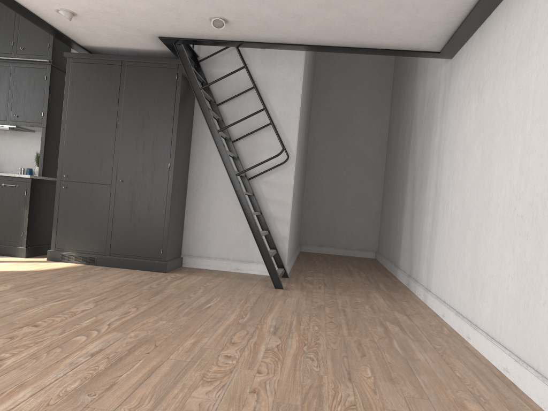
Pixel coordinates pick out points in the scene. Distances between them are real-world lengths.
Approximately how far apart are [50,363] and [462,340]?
2.71 m

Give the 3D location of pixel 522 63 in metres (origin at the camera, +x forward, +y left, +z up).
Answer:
(2.94, -1.53, 0.90)

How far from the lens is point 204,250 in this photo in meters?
5.85

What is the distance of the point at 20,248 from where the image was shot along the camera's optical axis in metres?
5.42

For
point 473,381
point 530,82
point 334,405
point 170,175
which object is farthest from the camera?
point 170,175

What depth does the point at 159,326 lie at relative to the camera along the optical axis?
3.10 meters

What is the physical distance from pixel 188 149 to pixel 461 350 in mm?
3846

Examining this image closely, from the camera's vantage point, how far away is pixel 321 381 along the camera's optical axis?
237 centimetres

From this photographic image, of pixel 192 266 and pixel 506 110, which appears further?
pixel 192 266

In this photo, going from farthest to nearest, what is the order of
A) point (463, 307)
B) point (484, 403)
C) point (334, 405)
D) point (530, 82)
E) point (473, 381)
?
point (463, 307) → point (530, 82) → point (473, 381) → point (484, 403) → point (334, 405)

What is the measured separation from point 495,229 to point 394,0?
184 cm

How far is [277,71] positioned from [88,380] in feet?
14.6

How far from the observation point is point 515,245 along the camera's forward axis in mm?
2798

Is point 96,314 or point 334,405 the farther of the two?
point 96,314

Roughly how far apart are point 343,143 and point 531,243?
267 inches

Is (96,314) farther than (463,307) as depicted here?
No

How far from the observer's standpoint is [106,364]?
2.33m

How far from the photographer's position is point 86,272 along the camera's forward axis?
15.9ft

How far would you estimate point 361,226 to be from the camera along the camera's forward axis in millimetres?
9183

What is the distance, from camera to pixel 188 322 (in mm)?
3247

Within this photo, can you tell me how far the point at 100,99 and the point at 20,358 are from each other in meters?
3.68

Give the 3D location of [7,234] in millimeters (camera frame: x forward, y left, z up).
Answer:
(5452, 3059, -288)

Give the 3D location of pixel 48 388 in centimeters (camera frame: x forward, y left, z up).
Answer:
(201, 95, -75)
